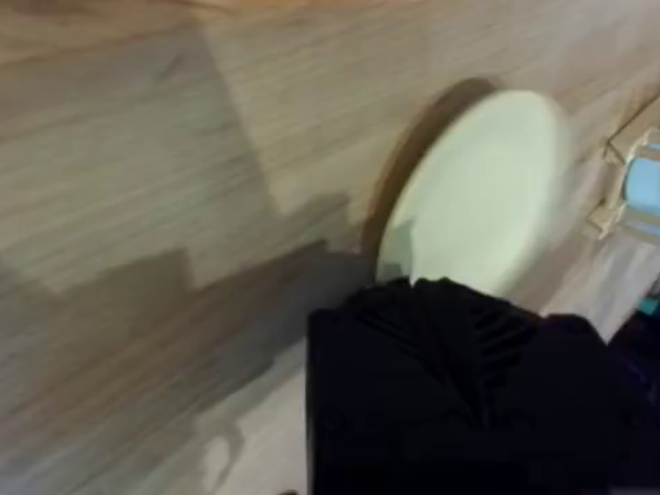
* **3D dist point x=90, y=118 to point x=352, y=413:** 0.093m.
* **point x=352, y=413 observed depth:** 0.129m.
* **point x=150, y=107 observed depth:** 0.109m.
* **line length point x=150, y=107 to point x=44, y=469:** 0.096m.
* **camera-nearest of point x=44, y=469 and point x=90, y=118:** Point x=90, y=118.
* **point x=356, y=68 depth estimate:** 0.153m.
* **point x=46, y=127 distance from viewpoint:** 0.094m.
